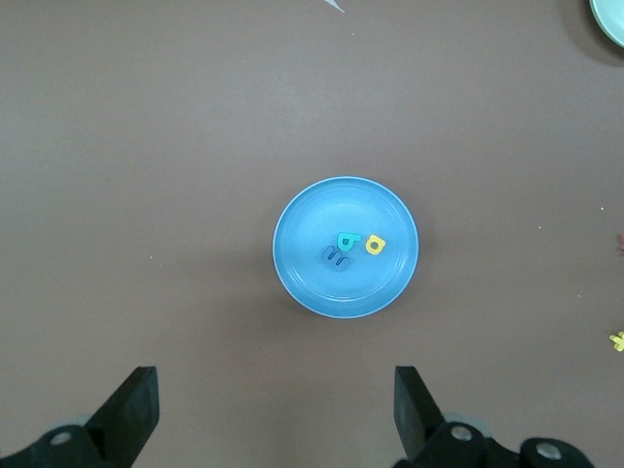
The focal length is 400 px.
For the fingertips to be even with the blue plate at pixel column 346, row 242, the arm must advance 40.0 cm.
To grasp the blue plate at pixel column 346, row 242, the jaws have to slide right.
